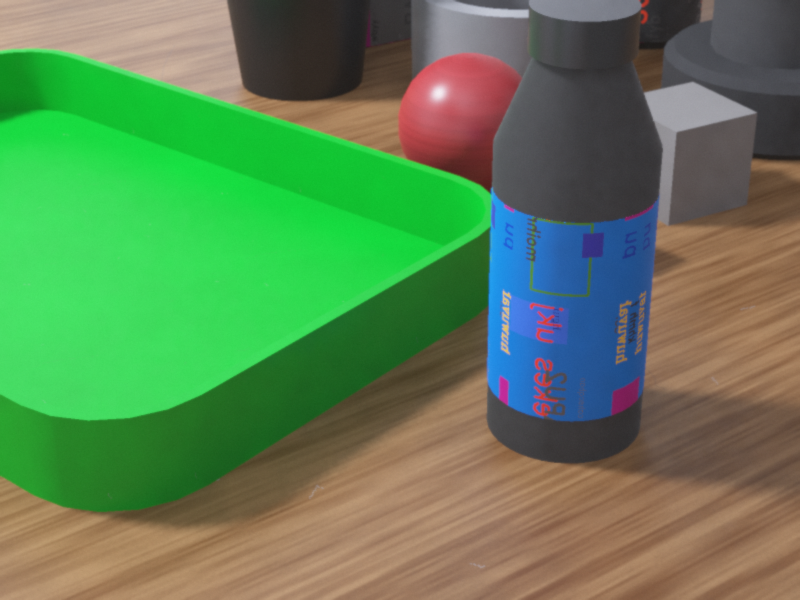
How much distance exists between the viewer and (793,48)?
2.082 ft

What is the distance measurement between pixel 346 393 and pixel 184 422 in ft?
0.231

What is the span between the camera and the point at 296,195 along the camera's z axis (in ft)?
1.991

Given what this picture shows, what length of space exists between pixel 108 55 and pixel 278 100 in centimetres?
11.2

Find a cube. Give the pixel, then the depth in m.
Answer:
[701, 151], 0.578 m

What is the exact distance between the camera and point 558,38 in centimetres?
39.4

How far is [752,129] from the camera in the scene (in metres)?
0.587

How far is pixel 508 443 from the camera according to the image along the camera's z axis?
452 millimetres

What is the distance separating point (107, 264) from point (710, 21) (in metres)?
0.311

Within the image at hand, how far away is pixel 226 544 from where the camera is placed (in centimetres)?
41.3

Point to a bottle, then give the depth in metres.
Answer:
(573, 238), 0.410 metres

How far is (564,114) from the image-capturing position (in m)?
0.400

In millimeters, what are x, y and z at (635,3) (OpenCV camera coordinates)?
(63, -79, 403)

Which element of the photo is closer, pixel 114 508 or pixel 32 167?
pixel 114 508

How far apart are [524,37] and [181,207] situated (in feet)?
0.580

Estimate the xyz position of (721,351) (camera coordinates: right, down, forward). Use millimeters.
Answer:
(107, 17, 502)

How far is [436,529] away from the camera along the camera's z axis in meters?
0.418

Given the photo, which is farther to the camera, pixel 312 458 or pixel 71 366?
pixel 71 366

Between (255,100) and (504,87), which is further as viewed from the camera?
(255,100)
